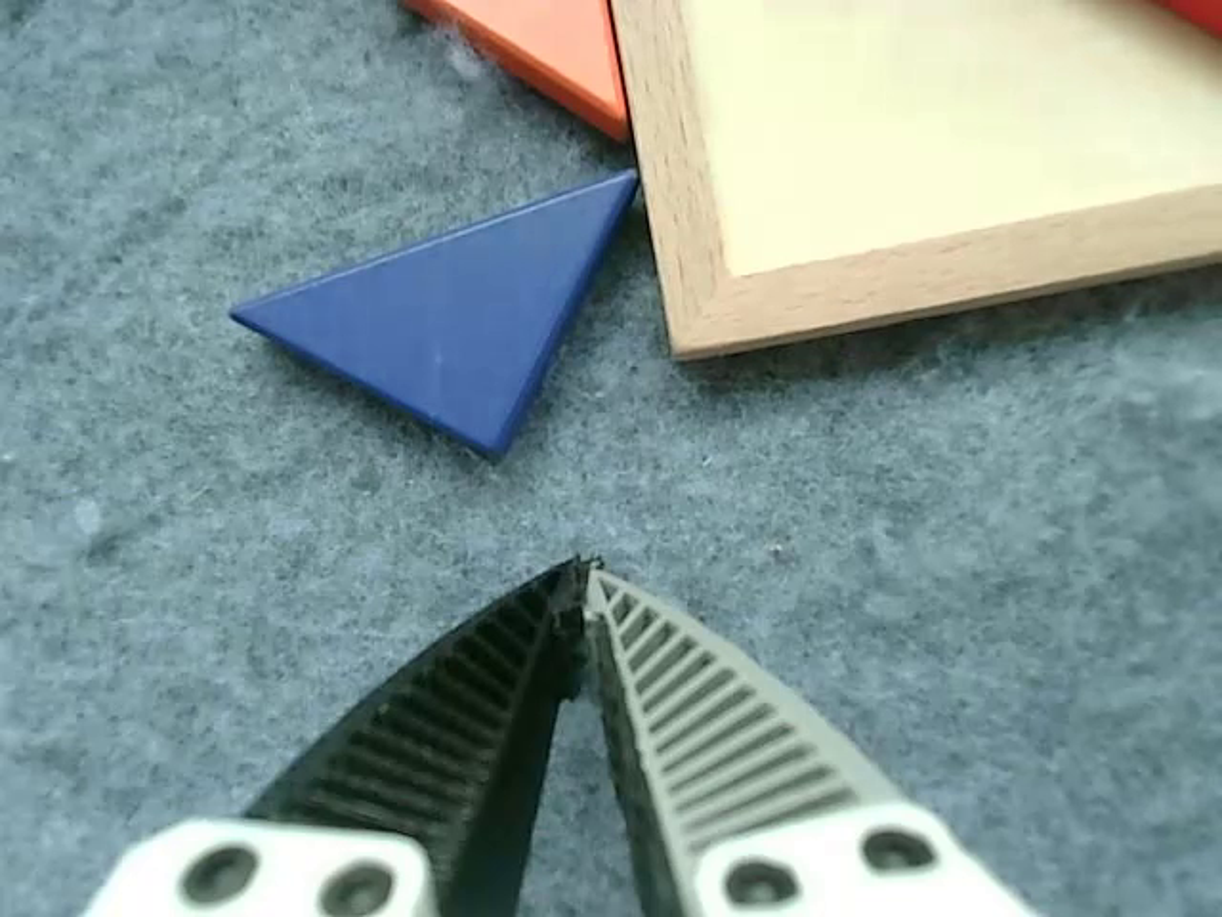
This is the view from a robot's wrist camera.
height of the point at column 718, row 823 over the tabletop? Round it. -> 2 inches
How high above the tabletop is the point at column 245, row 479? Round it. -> 0 inches
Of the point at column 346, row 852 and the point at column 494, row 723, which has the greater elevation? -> The point at column 346, row 852
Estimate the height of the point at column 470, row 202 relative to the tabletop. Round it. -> 0 inches
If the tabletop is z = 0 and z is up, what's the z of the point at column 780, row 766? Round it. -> 2 inches
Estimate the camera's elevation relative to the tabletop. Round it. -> 5 inches
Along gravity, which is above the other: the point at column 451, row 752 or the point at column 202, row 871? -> The point at column 202, row 871
